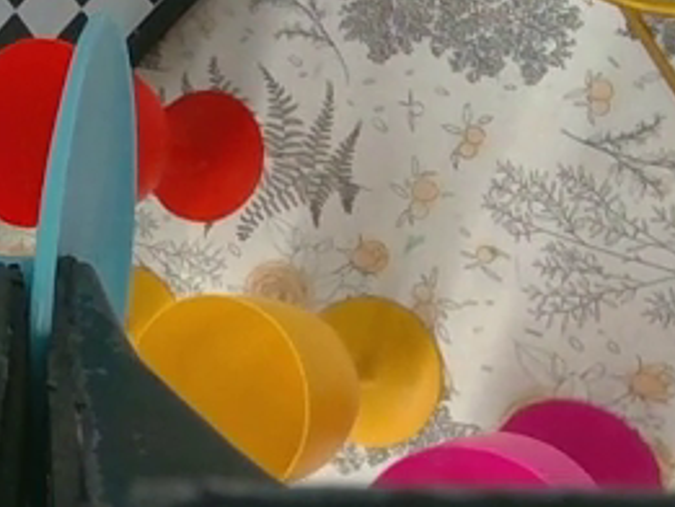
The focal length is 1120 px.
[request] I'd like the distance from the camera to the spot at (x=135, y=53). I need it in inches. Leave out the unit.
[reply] 25.0
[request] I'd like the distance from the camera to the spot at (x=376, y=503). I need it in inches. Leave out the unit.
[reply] 1.4
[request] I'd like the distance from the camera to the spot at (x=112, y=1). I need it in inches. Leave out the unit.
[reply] 25.2
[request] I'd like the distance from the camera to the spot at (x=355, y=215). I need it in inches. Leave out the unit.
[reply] 23.9
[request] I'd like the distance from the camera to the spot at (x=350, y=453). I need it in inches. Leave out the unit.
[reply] 24.0
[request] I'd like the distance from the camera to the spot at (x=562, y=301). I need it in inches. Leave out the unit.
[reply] 22.5
